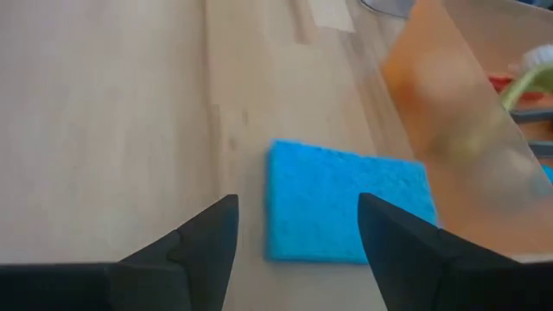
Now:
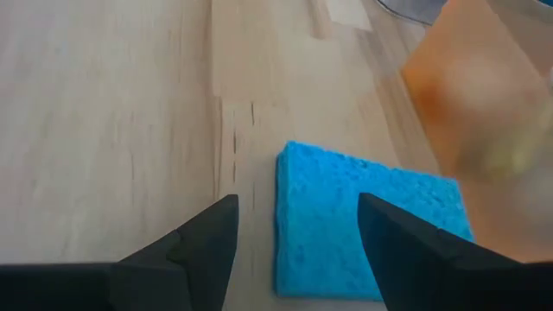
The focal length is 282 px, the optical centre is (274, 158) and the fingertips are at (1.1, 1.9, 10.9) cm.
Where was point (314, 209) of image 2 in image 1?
[297, 193]
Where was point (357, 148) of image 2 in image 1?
[338, 141]
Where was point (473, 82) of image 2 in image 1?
[438, 77]
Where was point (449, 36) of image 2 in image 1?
[418, 37]
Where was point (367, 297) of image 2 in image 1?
[348, 262]
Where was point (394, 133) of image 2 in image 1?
[372, 125]
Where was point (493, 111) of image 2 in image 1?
[455, 103]
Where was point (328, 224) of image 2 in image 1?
[309, 204]
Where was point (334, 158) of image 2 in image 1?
[314, 152]
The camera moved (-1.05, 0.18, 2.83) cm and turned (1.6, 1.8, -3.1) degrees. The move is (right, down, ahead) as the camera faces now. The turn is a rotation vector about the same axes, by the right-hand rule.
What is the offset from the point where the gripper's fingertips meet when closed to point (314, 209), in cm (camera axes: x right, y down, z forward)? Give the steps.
In image 1: (297, 193)
Lens distortion: small
Without the rotation = (297, 193) rotated by (-1.6, -1.8, 3.1) degrees = (286, 202)
Parallax in x = 286 - 314 = -28 px
Pixels from centre = 286 - 274 = 12 px
Depth = (focal length * move right - pixels from centre * move ahead) / parallax = (282 * (-1.05) - 12 * 2.83) / (-28) = (-296.1 - 33.96) / (-28) = -330.06 / (-28) = 11.8 cm
Right of the camera = (x - centre x) * depth / focal length = (314 - 274) * 11.8 / 282 = 1.7 cm
Down from the camera = (y - centre y) * depth / focal length = (209 - 158) * 11.8 / 282 = 2.1 cm
Offset = (right, down, depth) - fingertips = (1.7, 2.1, 11.8) - (1.1, 1.9, 10.9) = (0.6, 0.2, 0.9) cm
Between the fingers? maybe
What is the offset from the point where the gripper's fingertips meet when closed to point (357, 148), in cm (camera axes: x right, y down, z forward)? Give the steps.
In image 1: (338, 141)
Lens distortion: small
Without the rotation = (338, 141) rotated by (-1.6, -1.8, 3.1) degrees = (329, 152)
Parallax in x = 329 - 357 = -28 px
Pixels from centre = 329 - 274 = 55 px
Depth = (focal length * move right - pixels from centre * move ahead) / parallax = (282 * (-1.05) - 55 * 2.83) / (-28) = (-296.1 - 155.65) / (-28) = -451.75 / (-28) = 16.1 cm
Right of the camera = (x - centre x) * depth / focal length = (357 - 274) * 16.1 / 282 = 4.7 cm
Down from the camera = (y - centre y) * depth / focal length = (148 - 158) * 16.1 / 282 = -0.6 cm
Offset = (right, down, depth) - fingertips = (4.7, -0.6, 16.1) - (1.1, 1.9, 10.9) = (3.6, -2.5, 5.2) cm
Between the fingers? no
